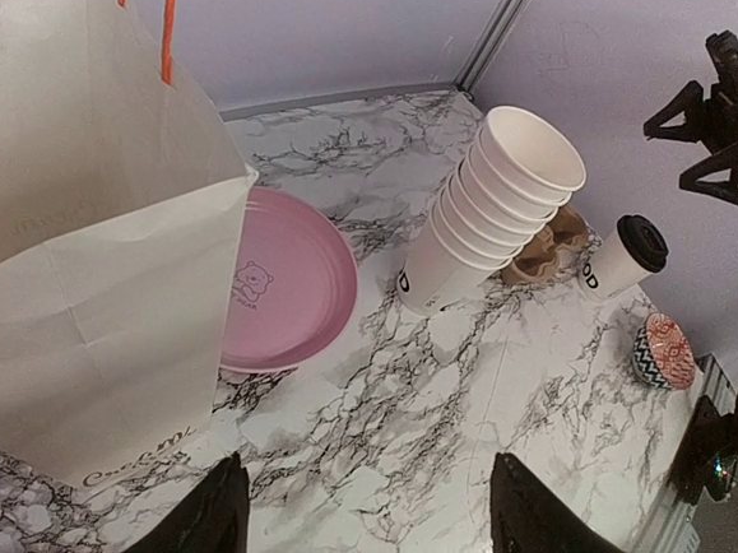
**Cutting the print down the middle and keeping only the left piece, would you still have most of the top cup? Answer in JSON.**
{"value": "no"}

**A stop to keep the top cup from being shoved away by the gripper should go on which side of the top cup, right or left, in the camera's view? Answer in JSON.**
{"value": "right"}

